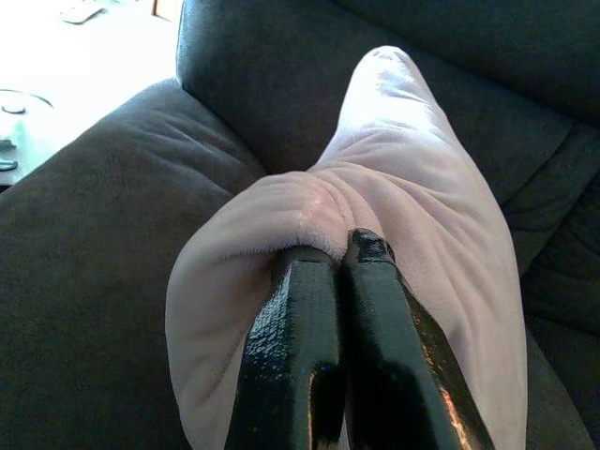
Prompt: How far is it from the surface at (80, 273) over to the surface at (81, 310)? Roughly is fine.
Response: ~3 centimetres

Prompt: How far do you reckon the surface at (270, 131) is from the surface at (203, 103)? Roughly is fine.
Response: roughly 10 centimetres

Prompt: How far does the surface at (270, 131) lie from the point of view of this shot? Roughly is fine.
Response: I'd say 50 centimetres.

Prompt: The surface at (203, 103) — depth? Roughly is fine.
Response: Looks like 50 centimetres.

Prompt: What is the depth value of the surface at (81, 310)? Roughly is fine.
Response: Maybe 24 centimetres.

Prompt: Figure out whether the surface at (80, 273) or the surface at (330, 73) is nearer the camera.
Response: The surface at (80, 273), I think.

